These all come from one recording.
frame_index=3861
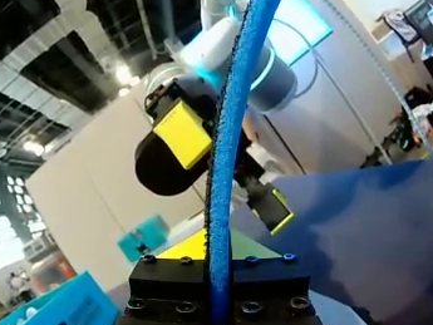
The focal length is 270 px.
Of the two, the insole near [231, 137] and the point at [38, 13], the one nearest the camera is the insole near [231, 137].
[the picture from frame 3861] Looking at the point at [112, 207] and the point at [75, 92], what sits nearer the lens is the point at [112, 207].
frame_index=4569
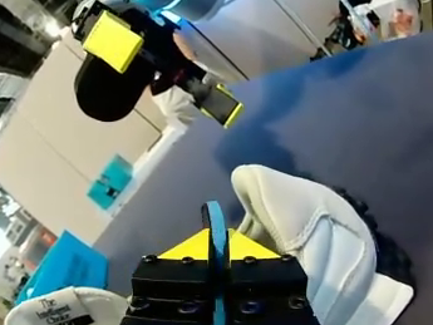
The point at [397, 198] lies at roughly 0.17 m from the camera.
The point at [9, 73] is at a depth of 4.39 m.
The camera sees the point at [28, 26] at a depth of 3.88 m.
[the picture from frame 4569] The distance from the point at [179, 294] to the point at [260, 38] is 2.35 m.
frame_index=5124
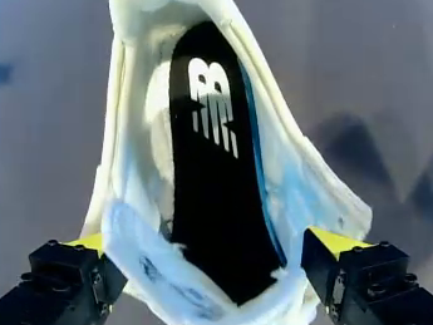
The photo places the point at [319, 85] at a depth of 0.19 m.
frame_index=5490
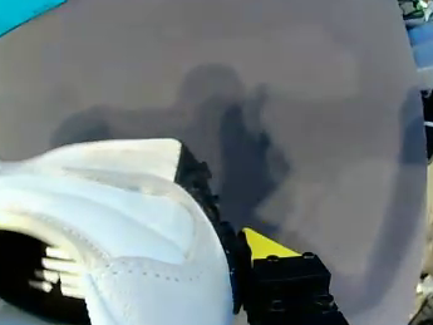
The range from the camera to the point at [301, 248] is 0.45 m.
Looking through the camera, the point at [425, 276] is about 1.37 m away.
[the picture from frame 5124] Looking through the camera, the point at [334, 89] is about 0.19 m away.
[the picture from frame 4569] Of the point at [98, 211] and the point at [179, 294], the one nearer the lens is the point at [179, 294].
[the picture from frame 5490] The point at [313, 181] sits 0.43 m from the camera.
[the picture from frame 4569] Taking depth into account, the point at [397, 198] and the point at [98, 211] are 2.45 m apart.
